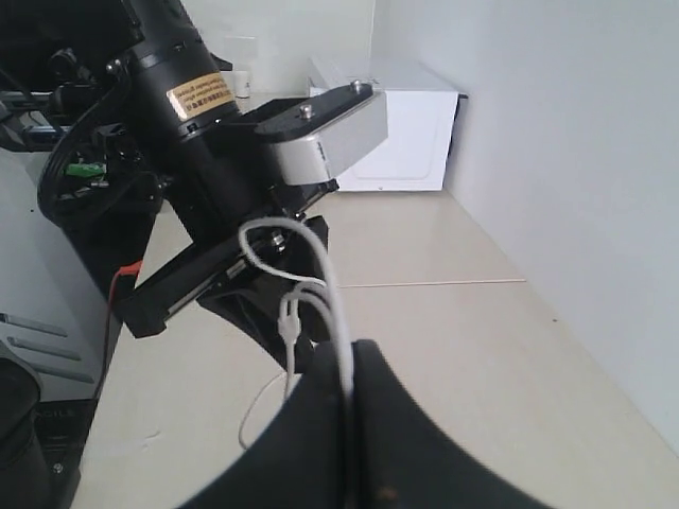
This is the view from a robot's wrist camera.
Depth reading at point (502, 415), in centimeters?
approx. 70 cm
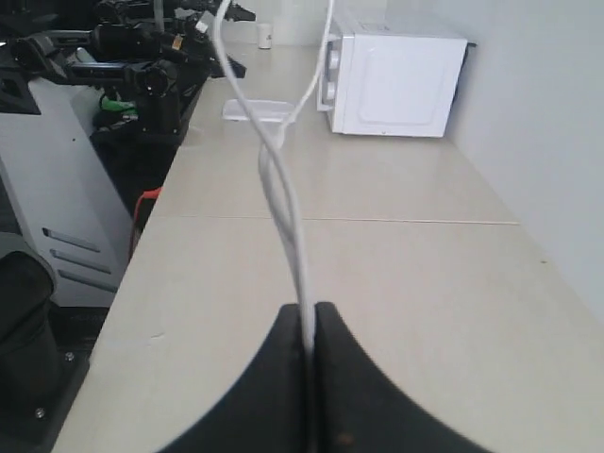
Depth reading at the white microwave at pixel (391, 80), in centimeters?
approx. 118 cm
